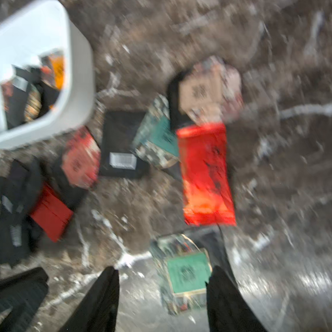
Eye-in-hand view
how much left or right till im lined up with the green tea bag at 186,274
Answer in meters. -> 0.029 to the right
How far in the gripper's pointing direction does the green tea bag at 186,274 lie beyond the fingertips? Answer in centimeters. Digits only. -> 8.2
